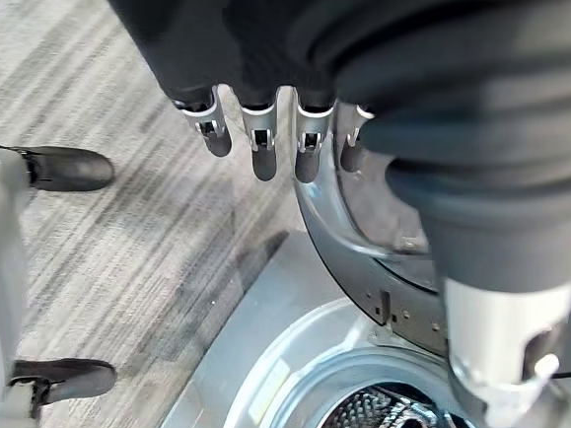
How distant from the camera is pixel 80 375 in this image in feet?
1.619

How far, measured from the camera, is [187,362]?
61.3 cm

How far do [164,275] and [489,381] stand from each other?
577 mm

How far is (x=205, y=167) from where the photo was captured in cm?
58.9

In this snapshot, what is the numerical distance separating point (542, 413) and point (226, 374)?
1.433ft

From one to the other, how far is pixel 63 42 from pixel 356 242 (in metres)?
0.525

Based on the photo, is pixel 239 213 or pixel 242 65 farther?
pixel 239 213

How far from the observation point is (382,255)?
338 millimetres

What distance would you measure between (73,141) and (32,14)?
0.184 m

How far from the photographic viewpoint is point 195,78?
0.295 feet

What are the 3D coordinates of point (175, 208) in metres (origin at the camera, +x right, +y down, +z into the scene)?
(-0.203, -0.009, 0.575)

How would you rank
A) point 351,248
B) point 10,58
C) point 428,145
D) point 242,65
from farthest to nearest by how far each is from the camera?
point 10,58
point 351,248
point 242,65
point 428,145

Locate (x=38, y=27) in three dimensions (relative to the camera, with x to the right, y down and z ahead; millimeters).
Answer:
(-361, -274, 475)

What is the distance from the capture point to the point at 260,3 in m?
0.063

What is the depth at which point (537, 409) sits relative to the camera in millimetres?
239

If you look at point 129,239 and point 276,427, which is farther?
point 129,239

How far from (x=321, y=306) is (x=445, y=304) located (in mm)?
393

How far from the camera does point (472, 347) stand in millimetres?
78

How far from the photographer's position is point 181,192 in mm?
577

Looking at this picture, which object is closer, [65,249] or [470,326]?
[470,326]

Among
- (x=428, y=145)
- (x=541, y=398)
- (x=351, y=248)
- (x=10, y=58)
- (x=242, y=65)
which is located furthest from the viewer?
(x=10, y=58)

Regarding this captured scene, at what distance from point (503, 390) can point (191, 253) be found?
0.569 meters

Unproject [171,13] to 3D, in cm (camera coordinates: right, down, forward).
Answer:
(-2.4, -4.2, 6.8)
